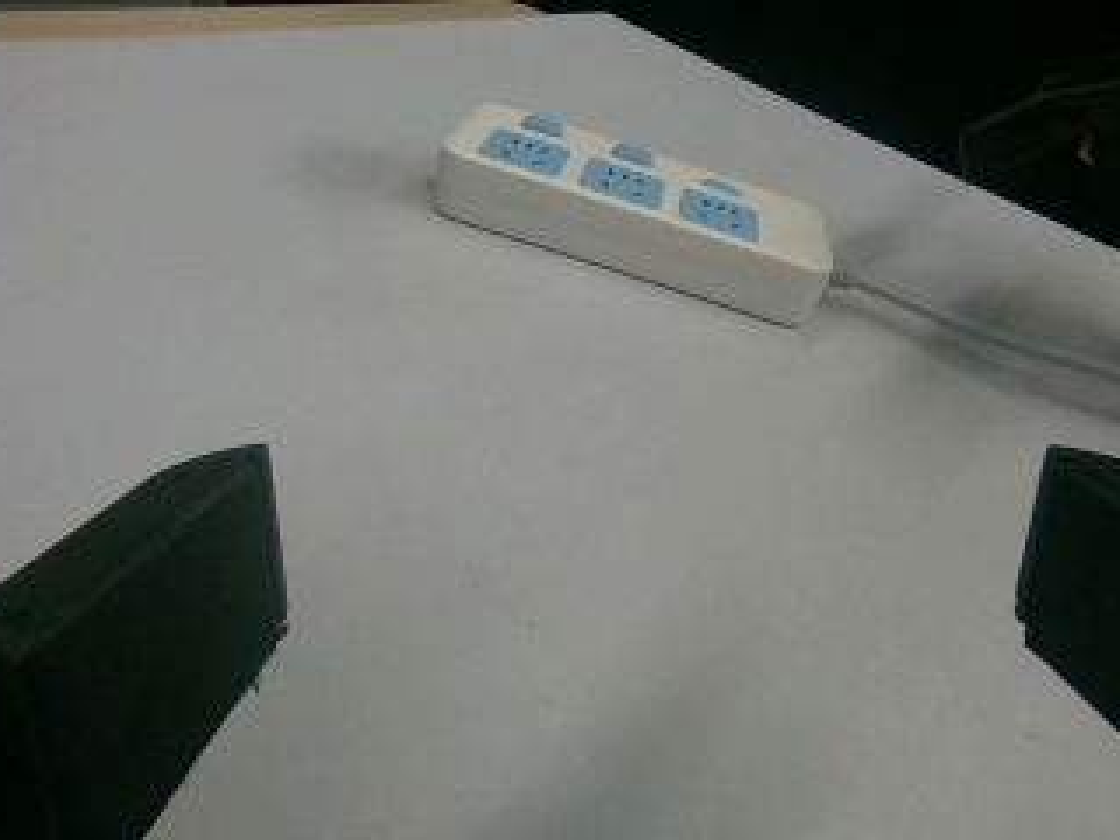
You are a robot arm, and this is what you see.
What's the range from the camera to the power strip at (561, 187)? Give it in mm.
Approx. 297mm
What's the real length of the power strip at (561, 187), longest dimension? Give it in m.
Approx. 0.162m
